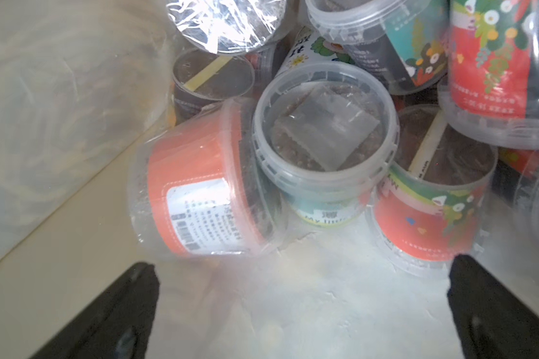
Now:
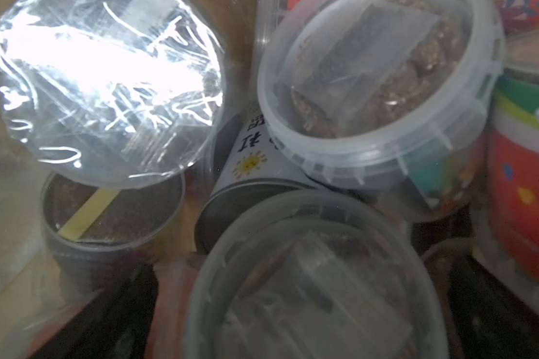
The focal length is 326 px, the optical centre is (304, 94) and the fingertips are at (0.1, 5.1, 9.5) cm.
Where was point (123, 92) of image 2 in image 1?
out of view
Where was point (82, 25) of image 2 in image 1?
out of view
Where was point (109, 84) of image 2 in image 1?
out of view
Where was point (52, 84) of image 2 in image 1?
out of view
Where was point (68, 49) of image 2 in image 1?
out of view
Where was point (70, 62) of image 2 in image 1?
out of view
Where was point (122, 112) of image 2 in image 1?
[229, 6]
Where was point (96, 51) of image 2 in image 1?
out of view
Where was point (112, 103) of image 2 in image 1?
[224, 2]
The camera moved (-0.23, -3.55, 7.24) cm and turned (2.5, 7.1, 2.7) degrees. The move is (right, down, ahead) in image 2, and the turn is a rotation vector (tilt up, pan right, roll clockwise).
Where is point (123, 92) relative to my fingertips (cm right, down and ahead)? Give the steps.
Same point in image 1: out of view, so can't triangulate
Estimated depth ~ 10.4 cm
Right of the camera = (x - centre x) * depth / focal length = (123 - 304) * 10.4 / 326 = -5.8 cm
Down from the camera = (y - centre y) * depth / focal length = (92 - 94) * 10.4 / 326 = -0.1 cm
Offset = (right, down, depth) - fingertips = (-5.8, -0.1, 10.4) - (0.1, 5.1, 9.5) = (-5.9, -5.2, 0.9) cm
If I closed now, would that point be between the fingertips? no
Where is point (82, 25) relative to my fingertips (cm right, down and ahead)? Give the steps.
Same point in image 1: out of view, so can't triangulate
Estimated depth ~ 9.9 cm
Right of the camera = (x - centre x) * depth / focal length = (82 - 304) * 9.9 / 326 = -6.7 cm
Down from the camera = (y - centre y) * depth / focal length = (25 - 94) * 9.9 / 326 = -2.1 cm
Offset = (right, down, depth) - fingertips = (-6.7, -2.1, 9.9) - (0.1, 5.1, 9.5) = (-6.8, -7.2, 0.4) cm
If I closed now, would that point be between the fingertips? no
